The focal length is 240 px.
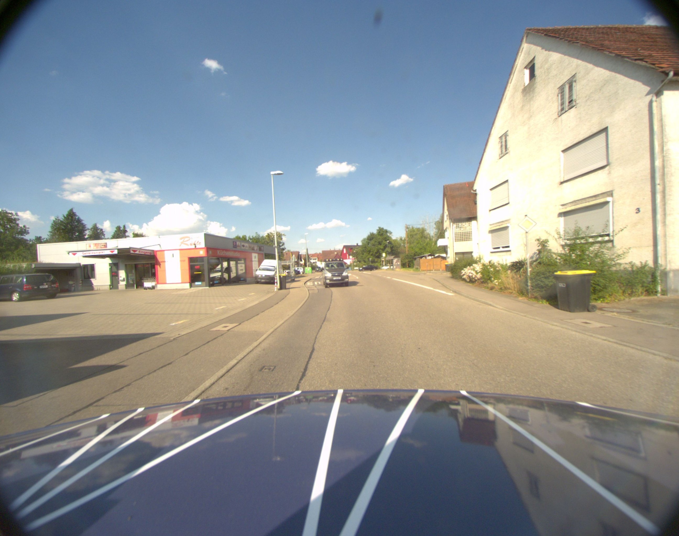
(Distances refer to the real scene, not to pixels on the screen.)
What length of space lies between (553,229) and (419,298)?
6.79 metres

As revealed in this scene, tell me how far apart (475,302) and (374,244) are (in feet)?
197

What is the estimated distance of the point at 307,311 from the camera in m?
9.16

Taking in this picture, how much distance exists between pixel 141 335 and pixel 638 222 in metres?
15.5

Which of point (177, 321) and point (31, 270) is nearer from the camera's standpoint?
point (177, 321)

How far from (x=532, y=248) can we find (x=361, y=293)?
9323 mm

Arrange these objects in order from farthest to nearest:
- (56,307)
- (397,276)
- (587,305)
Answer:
1. (397,276)
2. (56,307)
3. (587,305)

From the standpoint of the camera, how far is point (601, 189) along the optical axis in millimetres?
8861

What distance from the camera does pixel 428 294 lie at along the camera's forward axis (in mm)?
13173

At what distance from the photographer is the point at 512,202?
44.6 feet

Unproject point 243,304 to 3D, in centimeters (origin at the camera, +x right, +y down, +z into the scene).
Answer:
(-456, 156, 1115)

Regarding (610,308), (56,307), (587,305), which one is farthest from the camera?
(56,307)

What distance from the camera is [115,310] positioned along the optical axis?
10.3 metres

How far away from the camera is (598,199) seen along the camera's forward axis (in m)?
9.00

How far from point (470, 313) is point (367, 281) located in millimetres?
17684

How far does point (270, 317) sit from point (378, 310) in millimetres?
3935

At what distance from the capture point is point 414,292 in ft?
46.7

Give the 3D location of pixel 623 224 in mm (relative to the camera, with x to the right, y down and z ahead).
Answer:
(9734, -1595, 8218)

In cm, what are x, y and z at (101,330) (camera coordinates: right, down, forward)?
(-709, 177, 706)

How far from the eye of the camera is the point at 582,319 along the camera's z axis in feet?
20.2

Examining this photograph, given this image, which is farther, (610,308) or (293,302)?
(293,302)

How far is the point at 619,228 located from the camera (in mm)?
8345

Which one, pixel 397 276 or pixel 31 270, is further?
pixel 397 276
